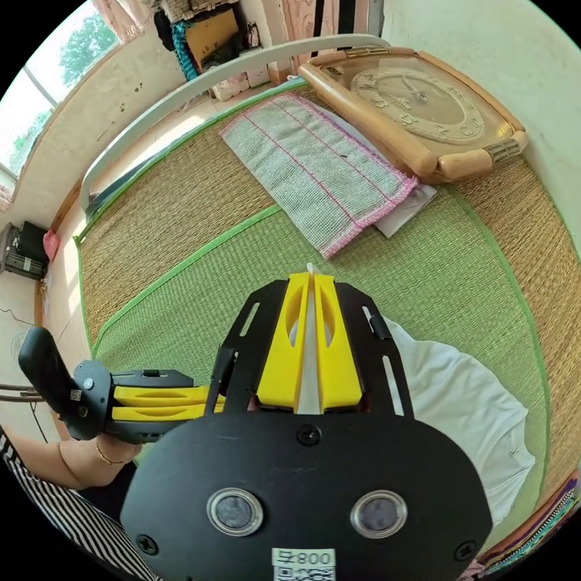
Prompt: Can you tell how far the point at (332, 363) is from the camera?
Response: Approx. 2.7 in.

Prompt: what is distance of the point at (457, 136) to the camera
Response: Approx. 5.9 in.

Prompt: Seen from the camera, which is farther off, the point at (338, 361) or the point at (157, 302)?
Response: The point at (157, 302).

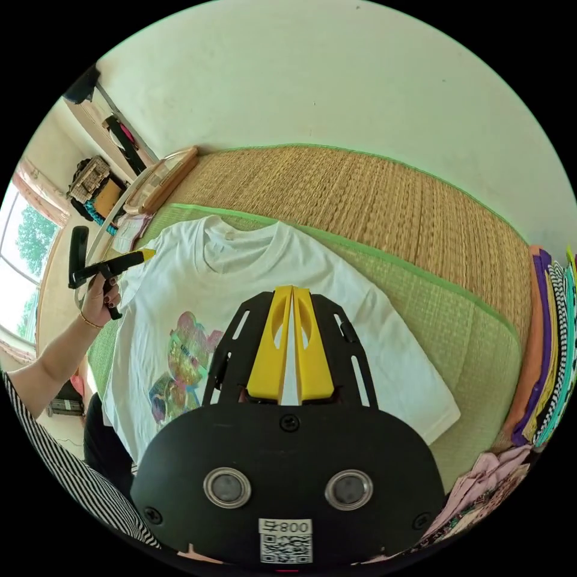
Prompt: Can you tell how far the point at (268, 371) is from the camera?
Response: Approx. 2.6 in.

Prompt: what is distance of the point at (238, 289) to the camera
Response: Approx. 10.4 in.

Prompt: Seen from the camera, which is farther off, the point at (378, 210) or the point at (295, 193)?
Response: The point at (295, 193).

